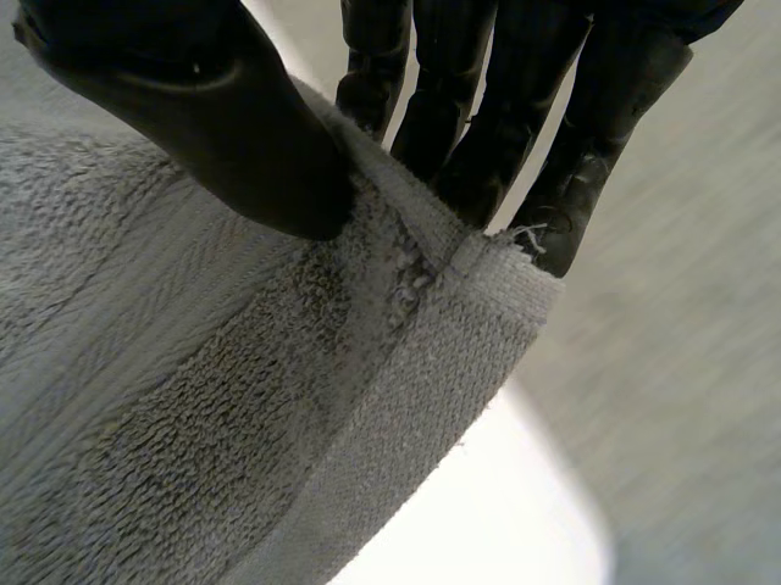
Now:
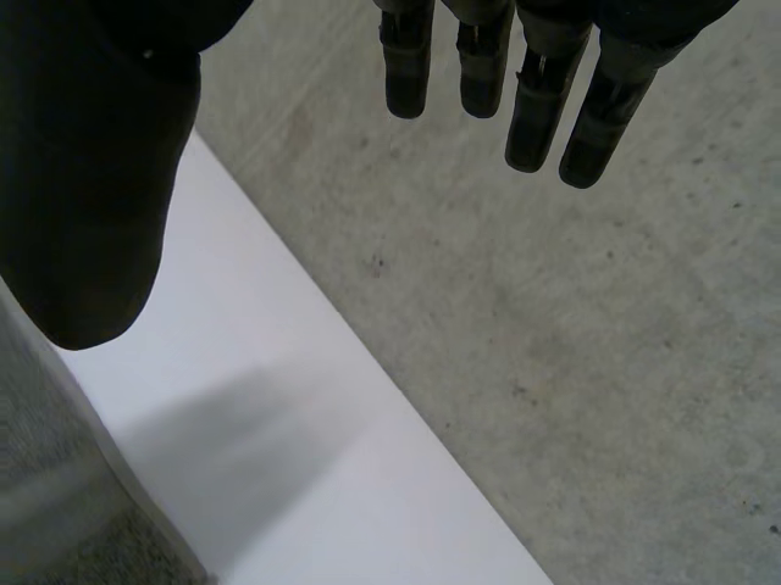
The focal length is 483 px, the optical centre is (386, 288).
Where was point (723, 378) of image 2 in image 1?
[759, 348]
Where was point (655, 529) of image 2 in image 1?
[678, 474]
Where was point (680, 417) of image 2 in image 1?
[713, 379]
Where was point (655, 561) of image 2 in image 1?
[675, 501]
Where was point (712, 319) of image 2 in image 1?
[755, 295]
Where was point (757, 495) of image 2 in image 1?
[777, 454]
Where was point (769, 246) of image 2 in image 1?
out of view
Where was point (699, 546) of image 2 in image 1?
[717, 493]
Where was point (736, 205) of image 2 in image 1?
out of view
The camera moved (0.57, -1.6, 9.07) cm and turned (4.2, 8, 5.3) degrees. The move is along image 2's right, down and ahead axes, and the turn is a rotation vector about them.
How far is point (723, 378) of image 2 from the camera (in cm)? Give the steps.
In image 1: (759, 348)
Lens distortion: small
With the camera's turn undone = (759, 348) rotated by (-4.2, -8, -5.3) degrees = (669, 348)
Shift in x = 669 - 723 = -54 px
Pixels from centre = 669 - 386 = 283 px
Depth = (focal length · move right - pixels from centre · move ahead) / shift = (483 · 0.57 - 283 · 9.07) / (-54) = (275.31 - 2566.81) / (-54) = -2291.5 / (-54) = 42.4 cm
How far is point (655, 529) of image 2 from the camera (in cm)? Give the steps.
In image 1: (678, 474)
Lens distortion: small
With the camera's turn undone = (678, 474) rotated by (-4.2, -8, -5.3) degrees = (616, 477)
Shift in y = 477 - 529 = -52 px
Pixels from centre = 477 - 288 = 189 px
Depth = (focal length · move down - pixels from centre · move ahead) / shift = (483 · (-1.6) - 189 · 9.07) / (-52) = (-772.8 - 1714.23) / (-52) = -2487.03 / (-52) = 47.8 cm
